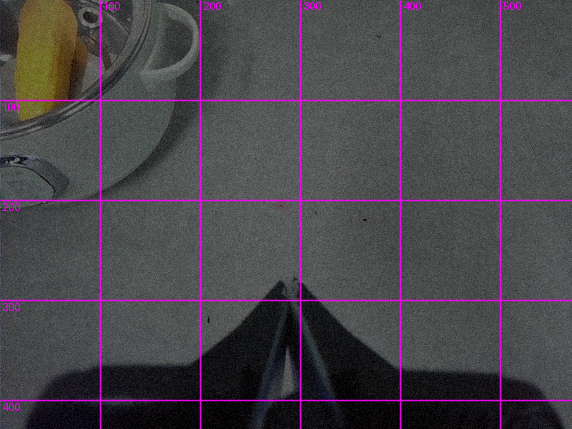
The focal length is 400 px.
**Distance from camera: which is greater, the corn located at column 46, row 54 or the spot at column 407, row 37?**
The spot at column 407, row 37.

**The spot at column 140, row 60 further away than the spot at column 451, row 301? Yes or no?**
No.

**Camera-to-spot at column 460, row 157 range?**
46.5 centimetres.

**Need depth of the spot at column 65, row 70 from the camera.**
35.5 centimetres.

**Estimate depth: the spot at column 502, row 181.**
46.1 centimetres.

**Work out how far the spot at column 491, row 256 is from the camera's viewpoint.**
42.9 centimetres.

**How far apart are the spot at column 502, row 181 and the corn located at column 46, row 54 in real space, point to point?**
47.1 centimetres.

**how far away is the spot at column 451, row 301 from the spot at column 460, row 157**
16.7 centimetres.

